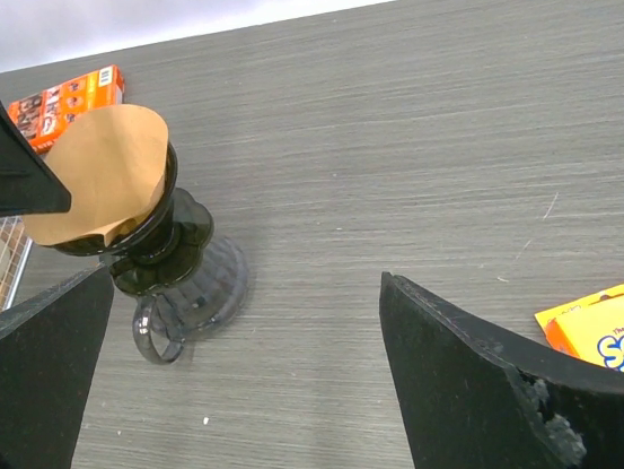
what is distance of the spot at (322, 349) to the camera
41.1 cm
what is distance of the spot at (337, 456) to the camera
36.7 cm
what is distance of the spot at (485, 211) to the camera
44.6 cm
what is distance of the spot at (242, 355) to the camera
42.1 cm
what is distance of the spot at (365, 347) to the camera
40.5 cm
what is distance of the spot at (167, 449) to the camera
39.1 cm
